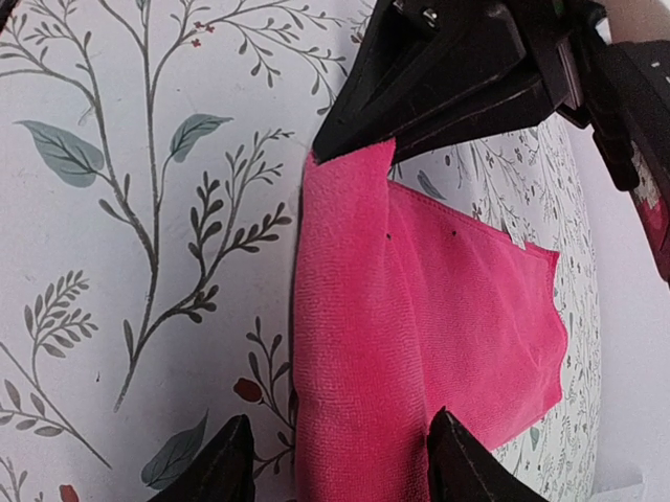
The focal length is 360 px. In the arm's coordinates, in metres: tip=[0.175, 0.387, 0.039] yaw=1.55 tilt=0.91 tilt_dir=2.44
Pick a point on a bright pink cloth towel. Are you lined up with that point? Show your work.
Bright pink cloth towel: at (424, 314)
Spot straight below the gripper: (341, 430)
Offset right in the image ≈ 0.063 m
Offset up in the image ≈ 0.034 m
Image right, in the arm's axes = (cos(yaw), sin(yaw)) = (cos(1.55), sin(1.55)) = (0.021, 1.000)
Image up, in the arm's axes = (-sin(yaw), cos(yaw)) = (-1.000, 0.021)
Move = offset right × image right + offset up × image up = 0.063 × (0.021, 1.000) + 0.034 × (-1.000, 0.021) = (-0.033, 0.064) m
Goal = tip + move = (0.175, 0.387) + (-0.033, 0.064) = (0.142, 0.451) m
Distance to move = √((-0.033)² + 0.064²) = 0.072 m
Lined up (within 0.02 m)? 0.072 ≥ 0.02, so no
